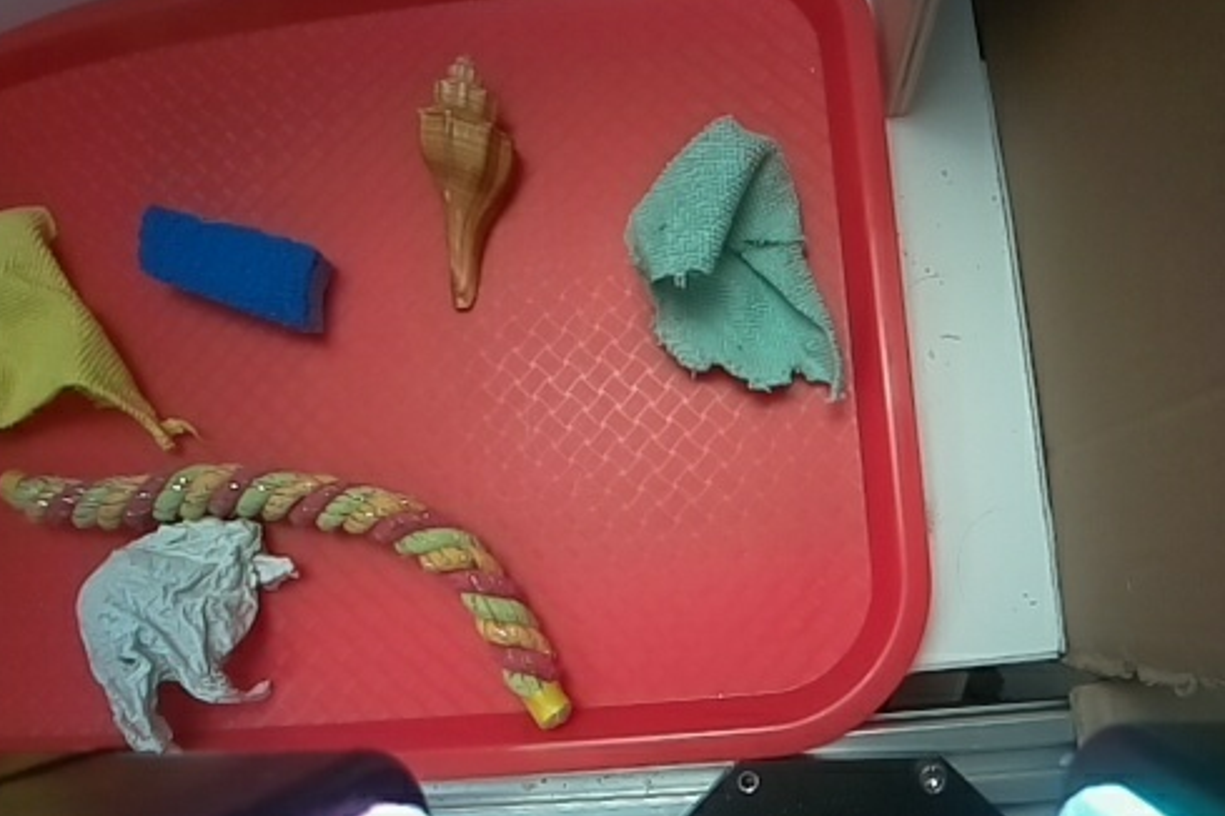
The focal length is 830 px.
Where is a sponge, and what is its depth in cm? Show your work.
Location: (231, 269)
Endpoints: (222, 307), (247, 225)
Size in pixels = √((247 - 222)² + (307 - 225)²) = 86 px
Actual size ≈ 3.2 cm
Depth = focal length · actual size / size in pixels = 830 · 3.2 / 86 = 30.9 cm
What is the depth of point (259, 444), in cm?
30.8
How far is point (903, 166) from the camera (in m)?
0.316
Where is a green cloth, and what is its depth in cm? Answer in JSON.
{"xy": [740, 254], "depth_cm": 29.8}
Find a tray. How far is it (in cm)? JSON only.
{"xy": [895, 496], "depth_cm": 29.7}
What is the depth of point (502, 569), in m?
0.301
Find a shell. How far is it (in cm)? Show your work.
Location: (464, 166)
Endpoints: (439, 189), (513, 173)
Size in pixels = √((513 - 439)² + (189 - 173)²) = 76 px
Actual size ≈ 2.8 cm
Depth = focal length · actual size / size in pixels = 830 · 2.8 / 76 = 30.6 cm
